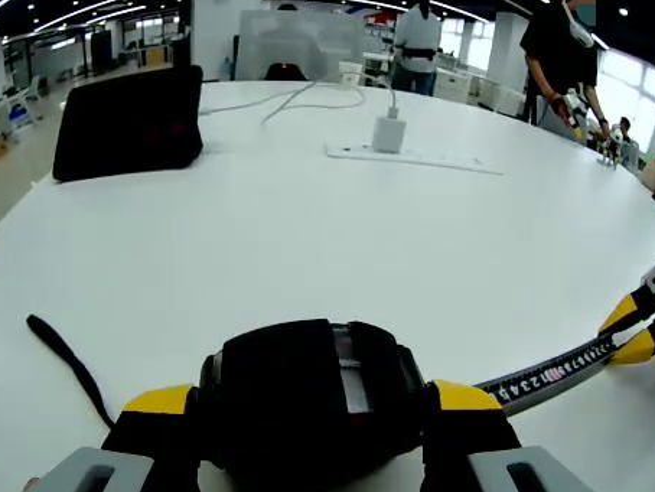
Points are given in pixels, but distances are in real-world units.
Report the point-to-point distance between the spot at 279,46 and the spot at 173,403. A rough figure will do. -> 114 cm
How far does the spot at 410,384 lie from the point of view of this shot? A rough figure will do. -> 9 cm
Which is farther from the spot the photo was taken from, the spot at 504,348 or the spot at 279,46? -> the spot at 279,46
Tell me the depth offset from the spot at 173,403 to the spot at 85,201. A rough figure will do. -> 22 cm
